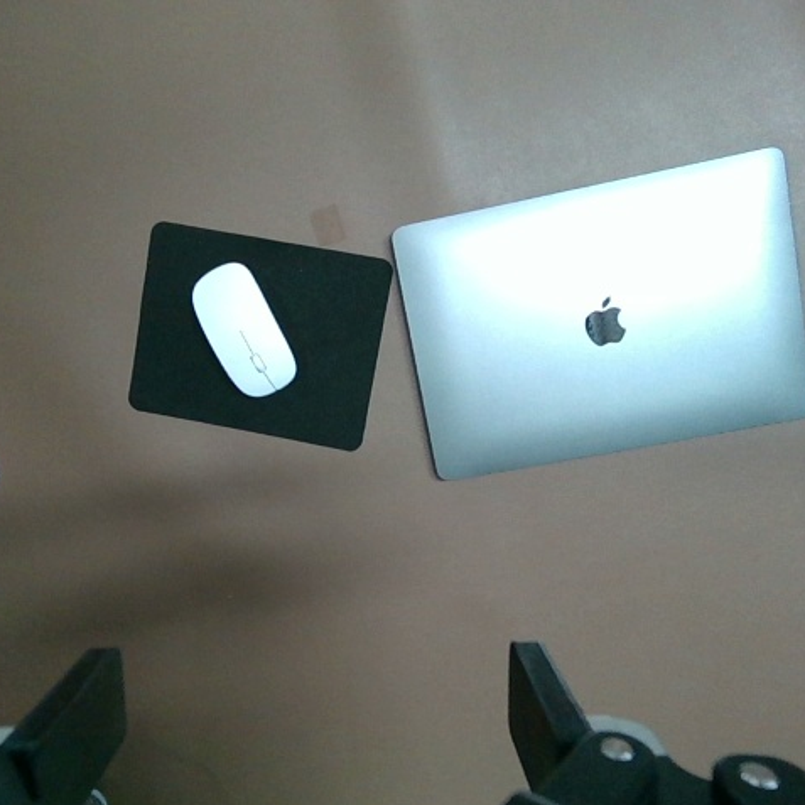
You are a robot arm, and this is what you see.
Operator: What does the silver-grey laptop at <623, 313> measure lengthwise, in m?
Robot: 0.302m.
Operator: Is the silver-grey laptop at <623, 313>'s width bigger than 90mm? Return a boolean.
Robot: True
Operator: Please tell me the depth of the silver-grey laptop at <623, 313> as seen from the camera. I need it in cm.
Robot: 51.5cm.
